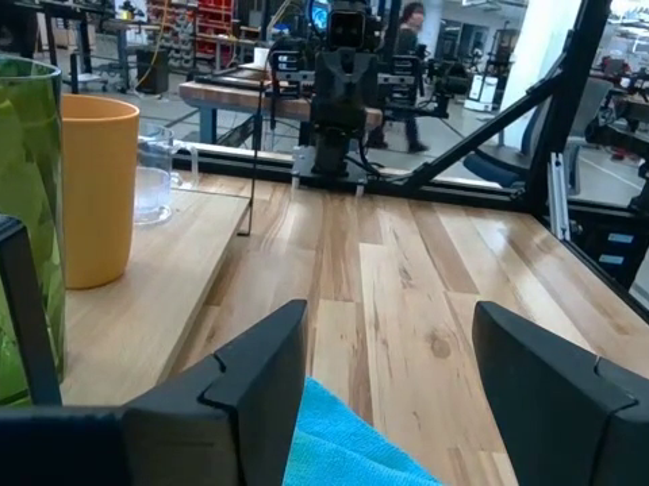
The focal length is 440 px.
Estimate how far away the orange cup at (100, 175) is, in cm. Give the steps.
True size ~ 13.2 cm
Opposite edges: (100, 97), (100, 285)
Apparent size = 285 - 97 = 188 px
Depth = focal length * true size / apparent size = 440 * 13.2 / 188 = 30.9 cm
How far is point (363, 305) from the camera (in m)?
0.425
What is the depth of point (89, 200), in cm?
28.0
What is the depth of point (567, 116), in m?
0.714
